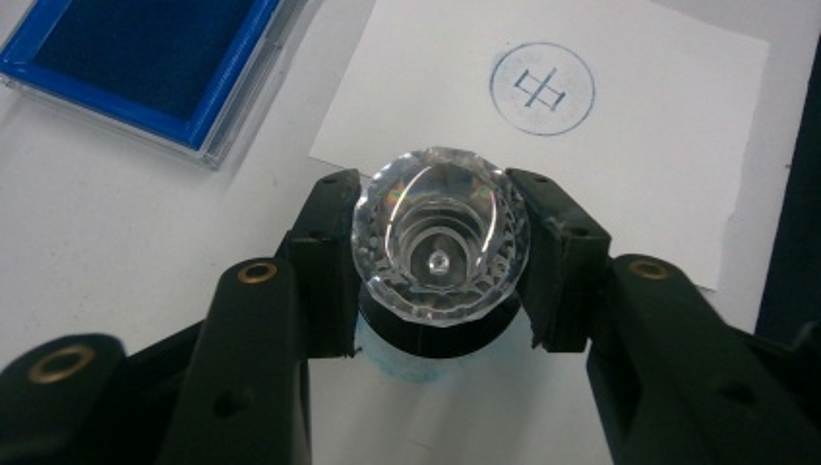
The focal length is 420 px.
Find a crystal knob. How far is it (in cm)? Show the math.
Pixel: (440, 237)
Edge pixels: (440, 148), (440, 326)
Apparent span = 326 - 148 = 178 px
True span: about 4.2 cm
Depth = focal length * true span / apparent span = 420 * 4.2 / 178 = 9.9 cm
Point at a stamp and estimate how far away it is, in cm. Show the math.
Pixel: (543, 84)
Edge pixels: (490, 89), (595, 89)
Apparent span = 595 - 490 = 105 px
True span: about 4.0 cm
Depth = focal length * true span / apparent span = 420 * 4.0 / 105 = 16.0 cm
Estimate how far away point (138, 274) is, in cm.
14.9
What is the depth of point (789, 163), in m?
0.150
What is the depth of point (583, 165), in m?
0.153
